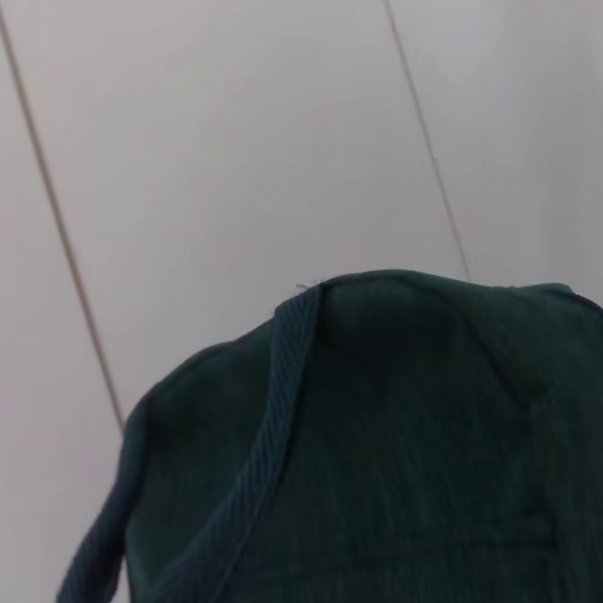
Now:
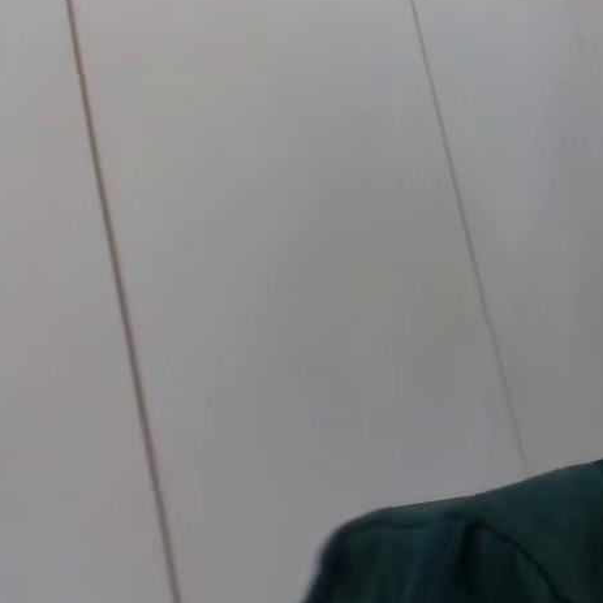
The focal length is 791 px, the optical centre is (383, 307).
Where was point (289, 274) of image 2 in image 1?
[212, 129]
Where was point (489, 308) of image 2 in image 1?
[429, 158]
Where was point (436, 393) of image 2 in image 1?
[378, 246]
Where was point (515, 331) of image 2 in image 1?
[457, 181]
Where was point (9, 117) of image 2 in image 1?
out of view
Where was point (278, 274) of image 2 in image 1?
[199, 129]
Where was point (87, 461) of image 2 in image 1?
[15, 322]
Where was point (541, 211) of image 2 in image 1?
[481, 56]
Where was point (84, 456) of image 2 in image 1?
[10, 318]
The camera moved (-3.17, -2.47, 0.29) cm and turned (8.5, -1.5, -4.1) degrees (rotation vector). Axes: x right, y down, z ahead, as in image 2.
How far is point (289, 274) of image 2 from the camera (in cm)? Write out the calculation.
In image 1: (212, 129)
Lens distortion: small
Corrected for the turn = (212, 129) rotated by (-8.5, 1.5, 4.1) degrees = (246, 239)
Shift in x = 246 − 289 = -43 px
Pixels from centre = 246 − 383 = -137 px
Depth = (focal length × move right − pixels from centre × move ahead) / shift = (791 × (-3.17) − (-137) × 0.29) / (-43) = (-2507.47 − (-39.73)) / (-43) = -2467.74 / (-43) = 57.4 cm
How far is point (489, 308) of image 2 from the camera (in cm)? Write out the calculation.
In image 1: (429, 158)
Lens distortion: small
Corrected for the turn = (429, 158) rotated by (-8.5, 1.5, 4.1) degrees = (455, 281)
Shift in x = 455 − 489 = -34 px
Pixels from centre = 455 − 383 = 72 px
Depth = (focal length × move right − pixels from centre × move ahead) / shift = (791 × (-3.17) − 72 × 0.29) / (-34) = (-2507.47 − 20.88) / (-34) = -2528.35 / (-34) = 74.4 cm
